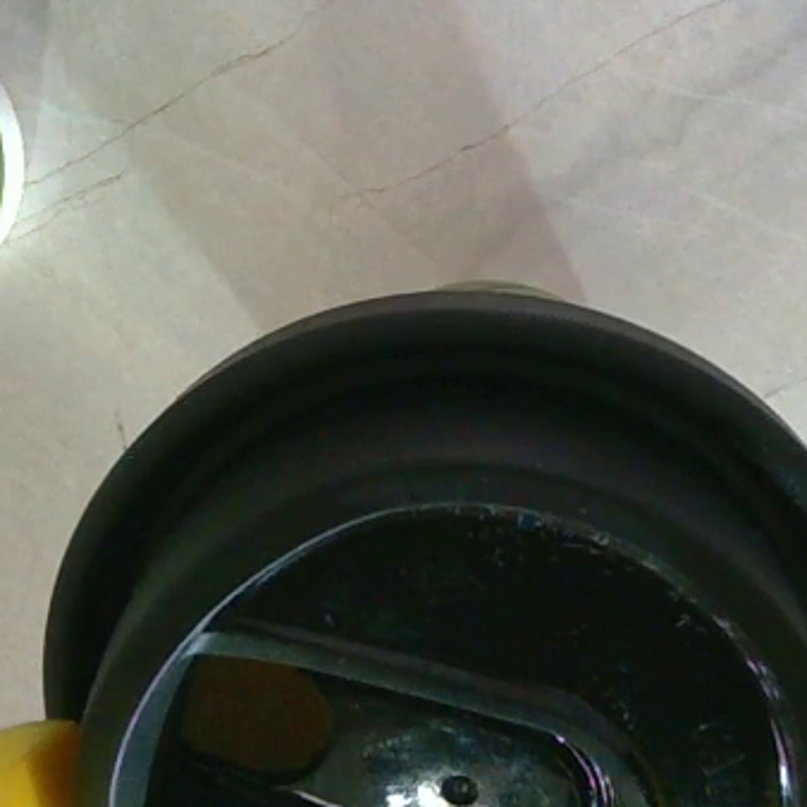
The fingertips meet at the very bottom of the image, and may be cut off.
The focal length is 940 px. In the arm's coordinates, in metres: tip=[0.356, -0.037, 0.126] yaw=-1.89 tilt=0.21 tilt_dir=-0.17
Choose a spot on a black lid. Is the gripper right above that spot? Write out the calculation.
Black lid: at (473, 653)
Spot straight below the gripper: (464, 770)
Gap right in the picture ~ 0.001 m
Gap up in the picture ~ 0.015 m
Picture right, in the arm's axes = (cos(yaw), sin(yaw)) = (cos(-1.89), sin(-1.89)) = (-0.314, -0.949)
Picture up, in the arm's axes = (-sin(yaw), cos(yaw)) = (0.949, -0.314)
Move = gap right * picture right + gap up * picture up = 0.001 * (-0.314, -0.949) + 0.015 * (0.949, -0.314) = (0.014, -0.006) m
Goal = tip + move = (0.356, -0.037) + (0.014, -0.006) = (0.370, -0.043) m
Length of the move = sqrt(0.014**2 + (-0.006)**2) = 0.015 m
Lined up (within 0.02 m)? 0.015 < 0.02, so yes
